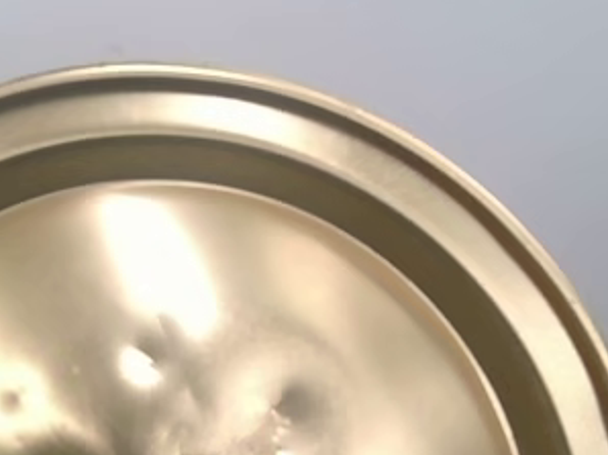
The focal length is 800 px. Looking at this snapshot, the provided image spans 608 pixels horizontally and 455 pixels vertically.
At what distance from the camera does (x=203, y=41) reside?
15.72 inches

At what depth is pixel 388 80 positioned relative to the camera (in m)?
0.437

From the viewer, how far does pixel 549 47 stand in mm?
470

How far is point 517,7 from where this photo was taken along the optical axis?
0.460 meters

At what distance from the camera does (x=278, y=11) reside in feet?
1.350

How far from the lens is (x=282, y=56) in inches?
16.28

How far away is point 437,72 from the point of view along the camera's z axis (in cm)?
44.7

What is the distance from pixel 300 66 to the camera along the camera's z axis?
417 millimetres
